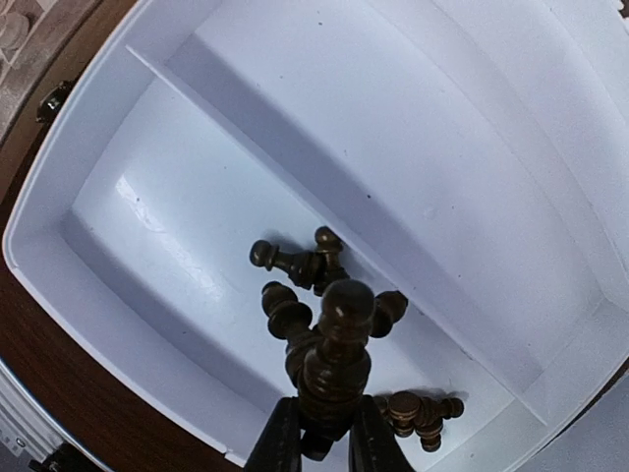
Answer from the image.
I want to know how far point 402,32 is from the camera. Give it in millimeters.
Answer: 120
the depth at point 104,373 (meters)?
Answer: 0.157
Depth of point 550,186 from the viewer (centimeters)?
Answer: 13.4
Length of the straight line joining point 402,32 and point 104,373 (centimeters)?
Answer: 23.5
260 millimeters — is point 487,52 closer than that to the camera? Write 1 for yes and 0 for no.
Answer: 1
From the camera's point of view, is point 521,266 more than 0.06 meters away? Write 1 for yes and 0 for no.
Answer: 1
